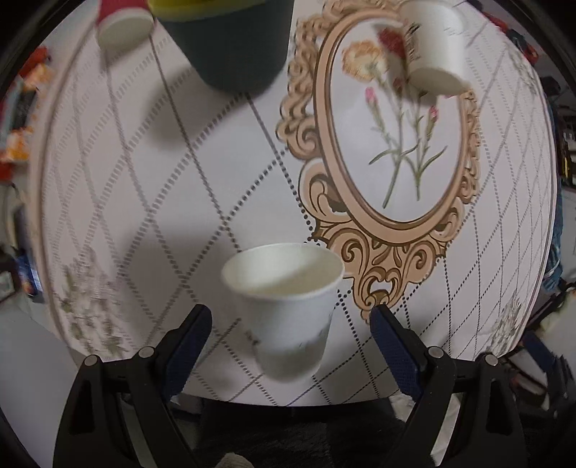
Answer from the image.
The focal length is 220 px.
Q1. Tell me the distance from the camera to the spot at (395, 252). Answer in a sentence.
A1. The distance between the camera and the spot at (395, 252) comes out to 17.2cm.

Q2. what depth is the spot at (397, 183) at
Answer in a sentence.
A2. The spot at (397, 183) lies at roughly 16.0cm from the camera.

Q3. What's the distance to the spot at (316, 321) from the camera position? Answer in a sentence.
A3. The scene depth at the spot at (316, 321) is 11.4cm.

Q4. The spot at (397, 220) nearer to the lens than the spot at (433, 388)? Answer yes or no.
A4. No

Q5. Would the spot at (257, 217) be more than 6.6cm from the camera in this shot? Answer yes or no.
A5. Yes

